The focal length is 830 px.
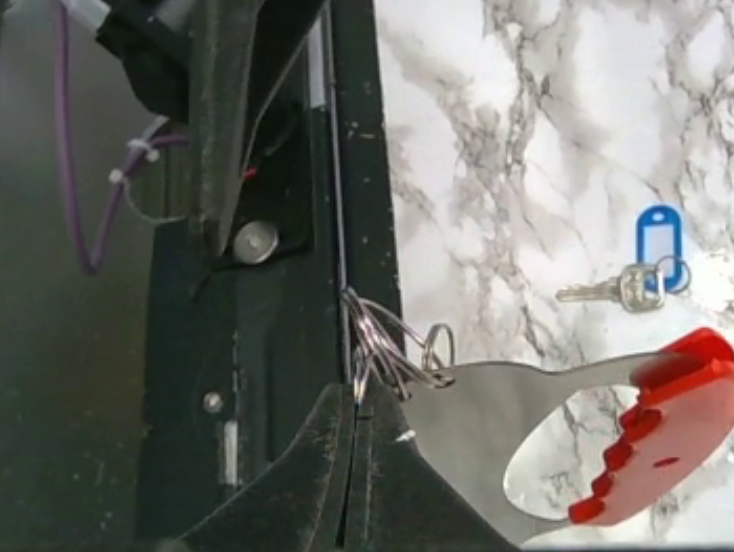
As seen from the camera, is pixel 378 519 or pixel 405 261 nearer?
pixel 378 519

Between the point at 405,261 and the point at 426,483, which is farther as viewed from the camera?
the point at 405,261

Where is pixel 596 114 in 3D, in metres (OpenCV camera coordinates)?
(0.131, -0.092, 0.466)

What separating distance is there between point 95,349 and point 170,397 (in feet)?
0.245

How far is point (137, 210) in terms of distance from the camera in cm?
56.6

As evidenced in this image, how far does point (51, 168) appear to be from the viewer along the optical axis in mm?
624

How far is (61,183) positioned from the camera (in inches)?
24.02

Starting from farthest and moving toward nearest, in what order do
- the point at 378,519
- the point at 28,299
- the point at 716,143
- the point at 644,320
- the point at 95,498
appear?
the point at 28,299 → the point at 95,498 → the point at 716,143 → the point at 644,320 → the point at 378,519

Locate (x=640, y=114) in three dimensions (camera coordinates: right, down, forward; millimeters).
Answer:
(153, -90, 455)

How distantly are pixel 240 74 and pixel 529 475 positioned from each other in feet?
1.006

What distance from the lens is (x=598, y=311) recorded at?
16.17 inches

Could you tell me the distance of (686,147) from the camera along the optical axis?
43.4 cm

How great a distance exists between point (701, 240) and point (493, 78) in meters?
0.168

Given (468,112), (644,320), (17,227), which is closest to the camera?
(644,320)

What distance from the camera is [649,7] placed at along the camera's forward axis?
1.596ft

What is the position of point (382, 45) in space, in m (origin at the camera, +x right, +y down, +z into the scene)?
(0.011, -0.154, 0.555)

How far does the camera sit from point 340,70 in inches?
22.15

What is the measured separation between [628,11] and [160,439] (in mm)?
373

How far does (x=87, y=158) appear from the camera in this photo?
613mm

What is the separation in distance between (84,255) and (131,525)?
0.634 ft

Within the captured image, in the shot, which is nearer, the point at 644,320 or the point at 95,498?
the point at 644,320

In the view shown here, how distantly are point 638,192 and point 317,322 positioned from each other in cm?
19.0

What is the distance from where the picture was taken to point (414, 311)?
45.1 cm
